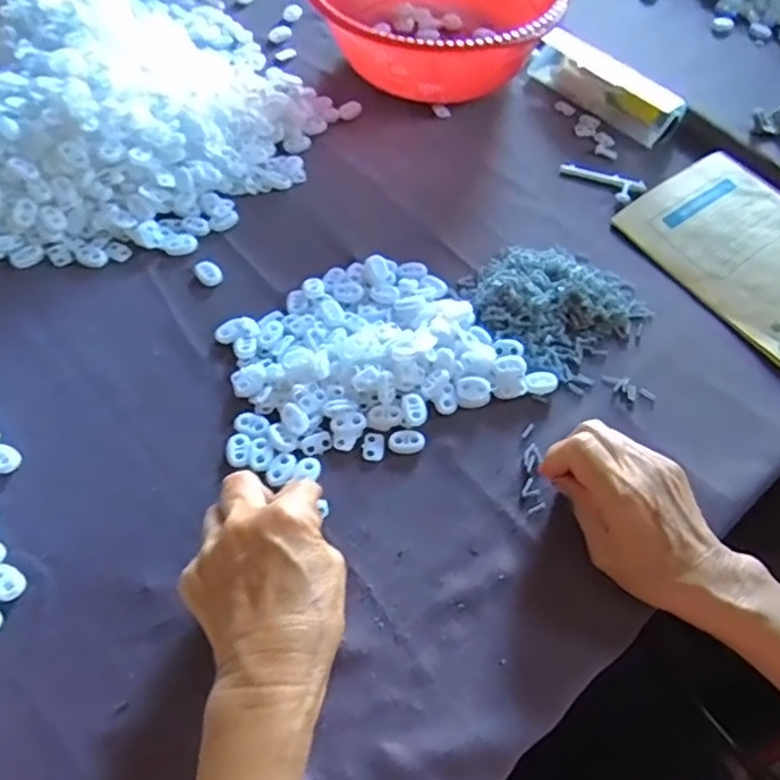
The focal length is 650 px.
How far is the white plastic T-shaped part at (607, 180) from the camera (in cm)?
56.7
